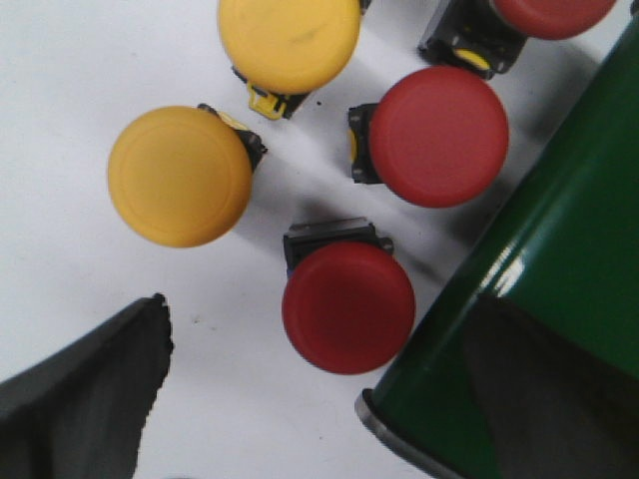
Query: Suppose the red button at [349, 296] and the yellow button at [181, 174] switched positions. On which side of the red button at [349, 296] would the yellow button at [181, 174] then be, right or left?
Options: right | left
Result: right
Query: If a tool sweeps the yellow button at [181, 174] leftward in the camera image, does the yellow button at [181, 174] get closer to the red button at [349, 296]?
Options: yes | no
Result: no
